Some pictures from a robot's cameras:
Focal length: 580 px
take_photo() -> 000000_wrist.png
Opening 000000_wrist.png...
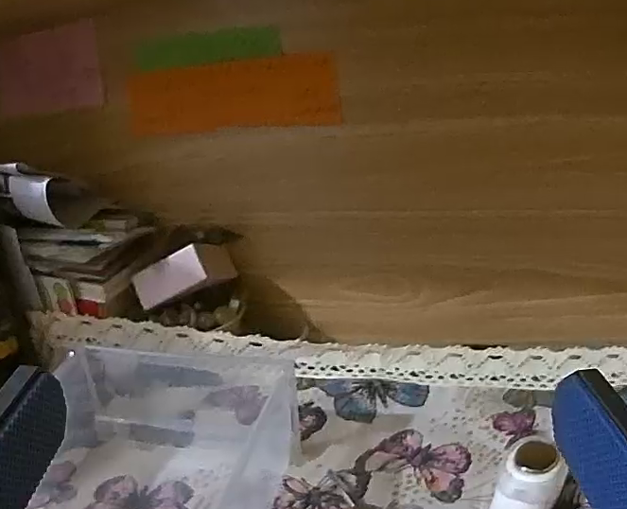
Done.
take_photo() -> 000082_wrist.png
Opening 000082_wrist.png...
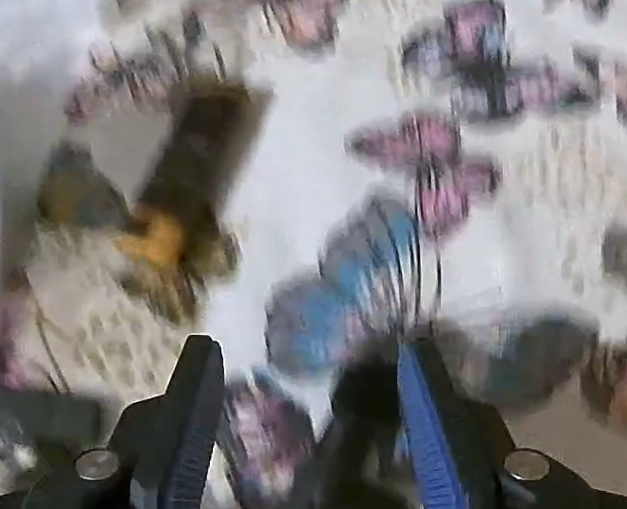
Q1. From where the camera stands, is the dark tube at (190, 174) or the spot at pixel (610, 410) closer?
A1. the spot at pixel (610, 410)

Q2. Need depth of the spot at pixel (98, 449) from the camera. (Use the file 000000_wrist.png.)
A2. 15.7 in

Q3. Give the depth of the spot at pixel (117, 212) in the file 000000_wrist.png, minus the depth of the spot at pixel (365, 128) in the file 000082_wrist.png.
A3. 14.0 in

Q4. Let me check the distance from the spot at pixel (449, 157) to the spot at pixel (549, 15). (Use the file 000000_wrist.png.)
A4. 5.8 in

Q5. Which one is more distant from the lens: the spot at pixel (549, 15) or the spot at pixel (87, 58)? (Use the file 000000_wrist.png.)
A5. the spot at pixel (87, 58)

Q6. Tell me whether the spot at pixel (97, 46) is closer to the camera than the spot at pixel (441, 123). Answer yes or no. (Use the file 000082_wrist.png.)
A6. no

